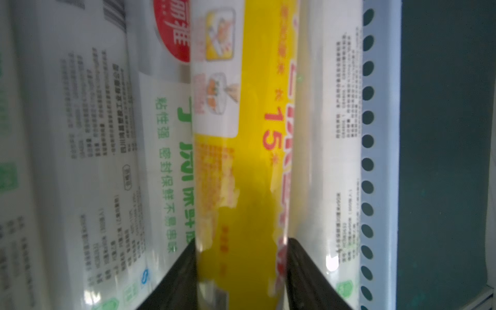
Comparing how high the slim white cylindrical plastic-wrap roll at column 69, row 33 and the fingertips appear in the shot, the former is higher.
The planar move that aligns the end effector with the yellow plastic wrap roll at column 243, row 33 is 0 inches left and 4 inches up.
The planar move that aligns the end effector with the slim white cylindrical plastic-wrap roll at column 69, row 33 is 3 inches left and 4 inches up.
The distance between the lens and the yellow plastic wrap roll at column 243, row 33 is 2 inches.
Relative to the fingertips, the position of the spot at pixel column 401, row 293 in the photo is lower.
